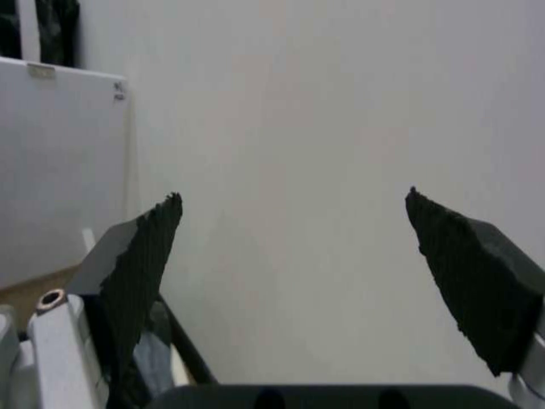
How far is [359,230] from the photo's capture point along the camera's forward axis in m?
0.340

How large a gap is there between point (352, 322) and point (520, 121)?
23.6 centimetres

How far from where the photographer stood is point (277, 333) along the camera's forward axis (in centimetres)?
46.1

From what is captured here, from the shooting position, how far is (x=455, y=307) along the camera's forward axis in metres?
0.100

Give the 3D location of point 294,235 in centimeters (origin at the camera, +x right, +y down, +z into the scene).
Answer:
(3.3, 3.3, 41.1)

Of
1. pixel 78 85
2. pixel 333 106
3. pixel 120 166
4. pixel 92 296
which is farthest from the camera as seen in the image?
pixel 120 166

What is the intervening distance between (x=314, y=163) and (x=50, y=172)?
64.4 centimetres

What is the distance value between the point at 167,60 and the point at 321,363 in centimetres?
53.4

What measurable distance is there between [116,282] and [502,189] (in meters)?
0.297

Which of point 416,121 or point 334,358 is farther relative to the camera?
point 334,358

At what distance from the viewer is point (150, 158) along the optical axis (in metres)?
0.699

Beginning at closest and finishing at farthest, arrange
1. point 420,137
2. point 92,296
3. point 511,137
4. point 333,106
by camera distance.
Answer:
point 92,296, point 511,137, point 420,137, point 333,106

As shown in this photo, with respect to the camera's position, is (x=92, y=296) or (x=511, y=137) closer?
(x=92, y=296)

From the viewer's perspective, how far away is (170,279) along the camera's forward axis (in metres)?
0.706

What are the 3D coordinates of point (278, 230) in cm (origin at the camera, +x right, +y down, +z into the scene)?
(0.9, 2.9, 43.2)

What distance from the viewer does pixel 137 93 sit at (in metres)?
0.706

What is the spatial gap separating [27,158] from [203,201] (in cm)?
41.2

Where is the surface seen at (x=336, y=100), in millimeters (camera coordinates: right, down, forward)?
(79, -96, 340)

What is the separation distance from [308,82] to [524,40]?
21.1 cm

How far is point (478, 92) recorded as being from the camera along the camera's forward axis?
0.246 m

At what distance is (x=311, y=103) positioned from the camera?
0.364m

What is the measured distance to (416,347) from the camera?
0.309 meters

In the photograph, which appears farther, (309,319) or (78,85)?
(78,85)
